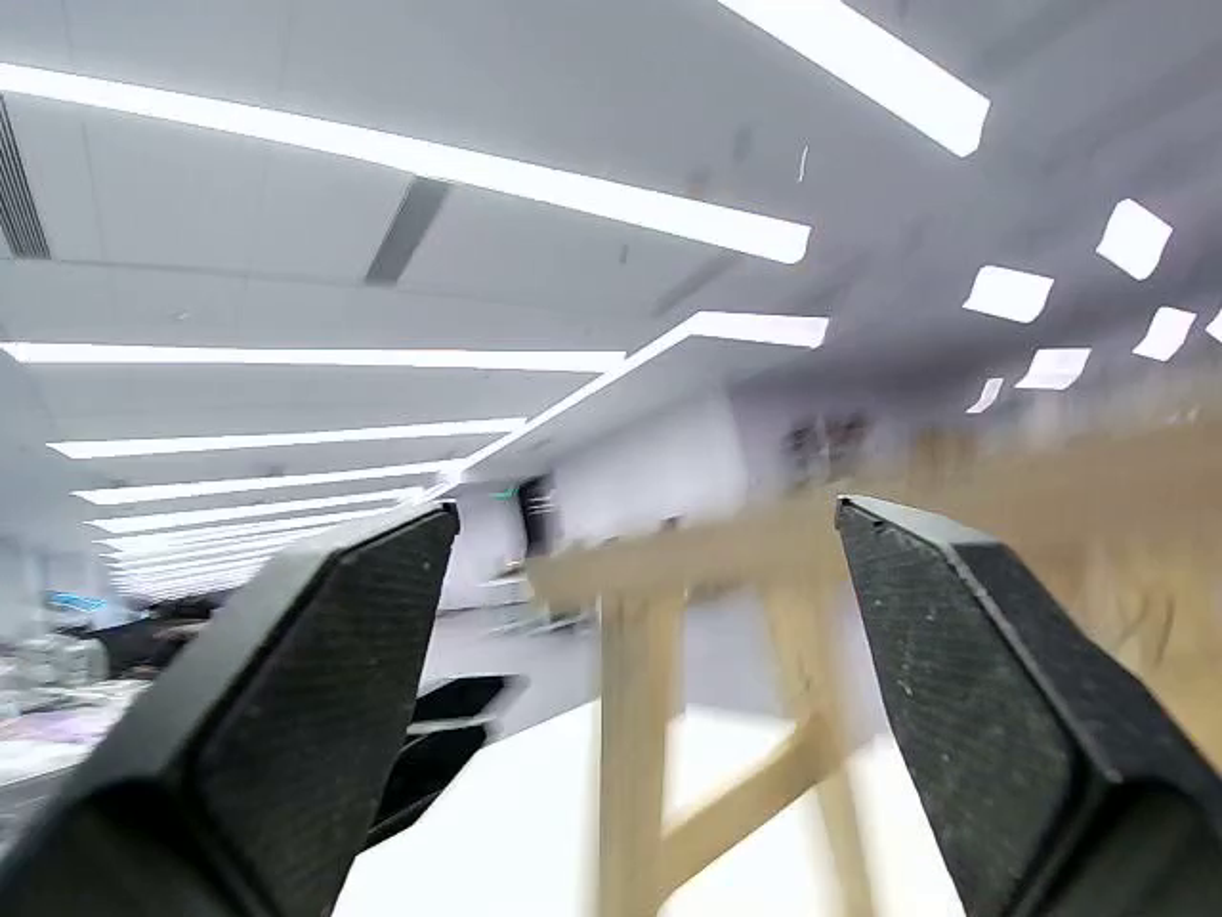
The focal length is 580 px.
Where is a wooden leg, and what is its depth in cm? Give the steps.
Location: (642, 746)
Endpoints: (602, 754), (665, 755)
Size in the image = √((665 - 602)² + (755 - 754)²) = 63 px
Real size ≈ 2.3 cm
Depth = focal length · real size / size in the image = 580 · 2.3 / 63 = 21.2 cm
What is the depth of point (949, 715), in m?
0.067
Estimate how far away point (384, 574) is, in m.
0.078
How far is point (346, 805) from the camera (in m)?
0.072
